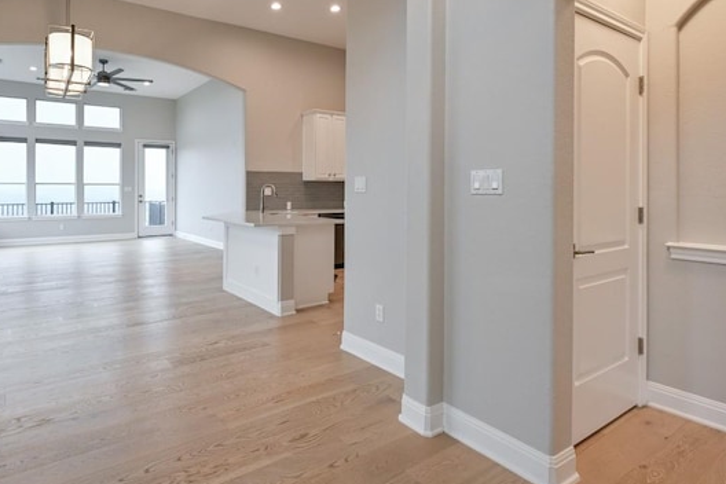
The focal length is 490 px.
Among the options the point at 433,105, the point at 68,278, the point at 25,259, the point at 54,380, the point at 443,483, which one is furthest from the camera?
the point at 25,259

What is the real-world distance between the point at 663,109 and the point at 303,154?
6008 millimetres

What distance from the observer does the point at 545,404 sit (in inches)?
77.3

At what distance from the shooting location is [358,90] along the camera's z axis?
3.52 m

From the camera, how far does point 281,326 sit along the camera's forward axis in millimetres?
4416

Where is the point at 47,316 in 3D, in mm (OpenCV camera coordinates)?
(-3003, 715, 4595)

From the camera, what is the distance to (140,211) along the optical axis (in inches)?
463

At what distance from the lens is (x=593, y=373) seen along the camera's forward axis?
2395 millimetres

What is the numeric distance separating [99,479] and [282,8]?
613 cm

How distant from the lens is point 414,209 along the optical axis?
96.4 inches

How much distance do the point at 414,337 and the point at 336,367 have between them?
3.47ft

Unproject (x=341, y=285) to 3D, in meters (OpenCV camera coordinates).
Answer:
(-0.29, 0.58, 6.53)

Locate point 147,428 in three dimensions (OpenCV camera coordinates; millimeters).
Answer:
(-1094, 948, 2443)

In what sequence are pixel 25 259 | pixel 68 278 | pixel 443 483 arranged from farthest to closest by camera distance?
pixel 25 259, pixel 68 278, pixel 443 483

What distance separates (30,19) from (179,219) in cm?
684

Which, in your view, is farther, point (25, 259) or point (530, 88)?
point (25, 259)

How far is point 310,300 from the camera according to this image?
516cm

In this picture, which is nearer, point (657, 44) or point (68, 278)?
point (657, 44)

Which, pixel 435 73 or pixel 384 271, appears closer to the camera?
pixel 435 73

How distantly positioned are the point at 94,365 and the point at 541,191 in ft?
10.2

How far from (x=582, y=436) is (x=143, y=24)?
658cm

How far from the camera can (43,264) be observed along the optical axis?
771 centimetres

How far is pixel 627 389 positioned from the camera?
2.64m
